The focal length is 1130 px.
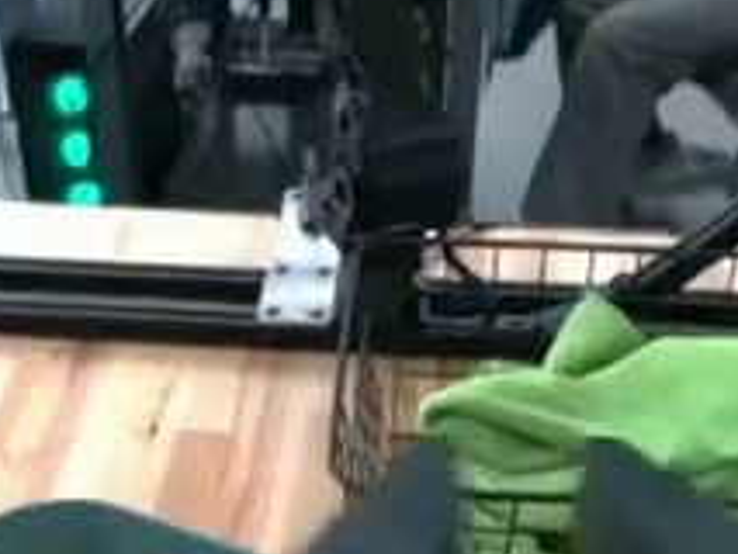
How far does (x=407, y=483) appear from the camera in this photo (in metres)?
0.09

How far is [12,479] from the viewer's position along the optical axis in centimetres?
67.5

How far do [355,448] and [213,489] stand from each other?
90mm

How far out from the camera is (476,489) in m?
0.54

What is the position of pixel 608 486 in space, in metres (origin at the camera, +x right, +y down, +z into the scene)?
(0.020, 0.018, 0.094)

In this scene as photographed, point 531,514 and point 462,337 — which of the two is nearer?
point 531,514

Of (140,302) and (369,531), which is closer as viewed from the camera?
(369,531)

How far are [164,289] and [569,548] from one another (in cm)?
40.4

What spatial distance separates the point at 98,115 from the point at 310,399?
66.51 inches

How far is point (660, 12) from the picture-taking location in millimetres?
2316

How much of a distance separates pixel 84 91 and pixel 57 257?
156.9cm

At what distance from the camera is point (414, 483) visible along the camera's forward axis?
94 mm

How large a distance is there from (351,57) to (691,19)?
70.91 inches

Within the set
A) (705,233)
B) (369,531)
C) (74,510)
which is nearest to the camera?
(369,531)

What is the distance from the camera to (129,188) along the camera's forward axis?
2.38 metres

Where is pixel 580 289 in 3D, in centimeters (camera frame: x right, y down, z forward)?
(15.6, 0.9, 82.2)

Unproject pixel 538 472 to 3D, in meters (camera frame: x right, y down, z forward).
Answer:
(0.083, 0.096, 0.544)

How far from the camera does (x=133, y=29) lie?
84.80 inches

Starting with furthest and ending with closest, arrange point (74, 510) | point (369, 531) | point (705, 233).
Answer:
1. point (705, 233)
2. point (74, 510)
3. point (369, 531)

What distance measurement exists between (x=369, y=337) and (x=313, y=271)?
0.297 ft

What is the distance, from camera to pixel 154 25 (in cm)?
230.1

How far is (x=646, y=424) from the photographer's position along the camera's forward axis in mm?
574

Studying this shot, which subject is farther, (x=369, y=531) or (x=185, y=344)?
(x=185, y=344)
